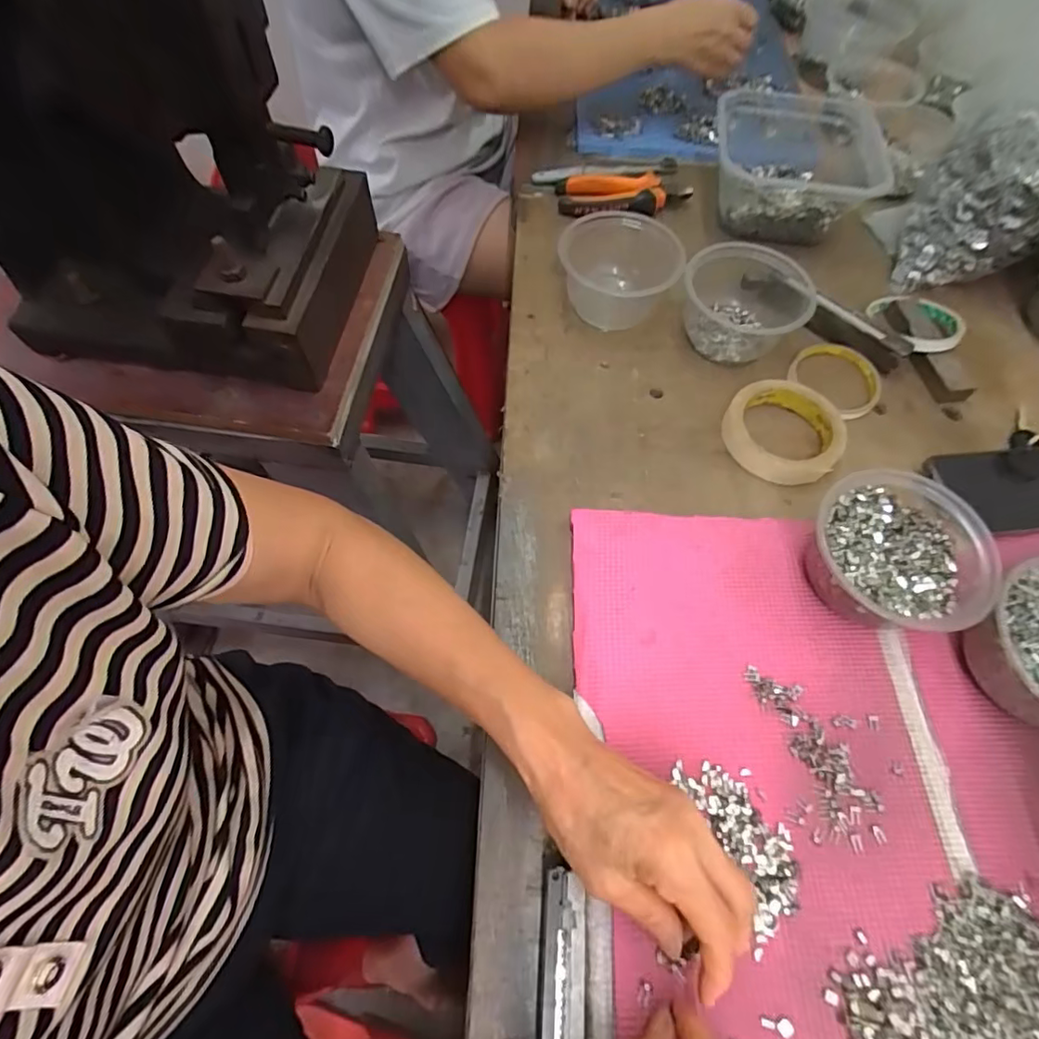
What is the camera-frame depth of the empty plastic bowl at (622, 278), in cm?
53.6
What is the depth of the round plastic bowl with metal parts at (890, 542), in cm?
39.5
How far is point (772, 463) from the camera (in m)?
0.470
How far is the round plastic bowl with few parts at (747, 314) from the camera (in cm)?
52.5
